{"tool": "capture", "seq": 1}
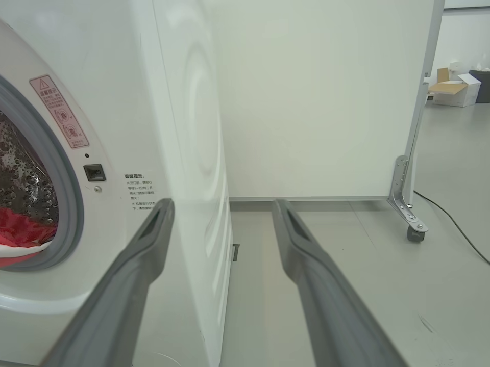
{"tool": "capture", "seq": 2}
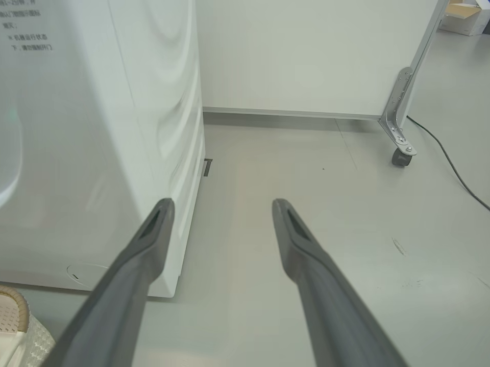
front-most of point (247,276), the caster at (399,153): point (247,276)
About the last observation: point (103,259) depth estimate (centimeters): 32.6
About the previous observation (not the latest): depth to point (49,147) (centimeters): 25.3
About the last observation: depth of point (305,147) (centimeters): 83.4
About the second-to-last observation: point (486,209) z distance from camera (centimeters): 99.3
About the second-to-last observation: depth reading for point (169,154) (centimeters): 25.3
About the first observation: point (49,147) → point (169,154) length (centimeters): 14.0
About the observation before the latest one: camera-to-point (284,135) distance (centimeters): 86.0
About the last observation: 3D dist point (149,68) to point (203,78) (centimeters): 55.4
